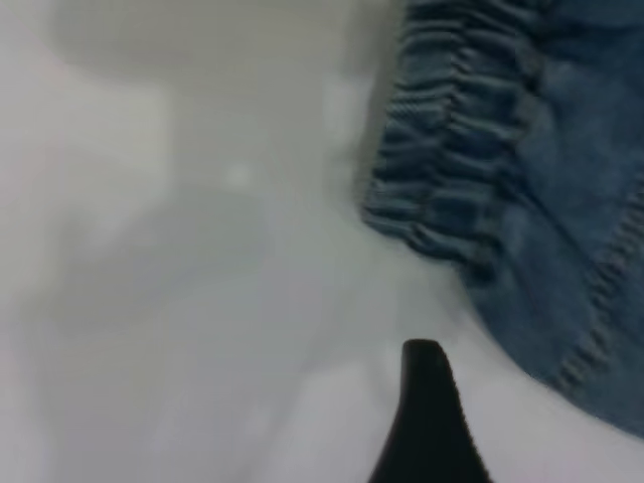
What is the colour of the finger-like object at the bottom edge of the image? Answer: Black
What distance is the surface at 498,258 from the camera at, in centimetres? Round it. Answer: Approx. 20 cm
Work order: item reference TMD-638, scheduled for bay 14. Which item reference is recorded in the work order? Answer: The item reference recorded is TMD-638.
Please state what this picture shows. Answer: The picture shows part of a blue denim item with a gathered, elasticated edge lying on a pale surface, with a dark gripper finger at the bottom.
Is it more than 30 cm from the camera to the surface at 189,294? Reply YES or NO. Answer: NO
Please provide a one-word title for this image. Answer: Denim
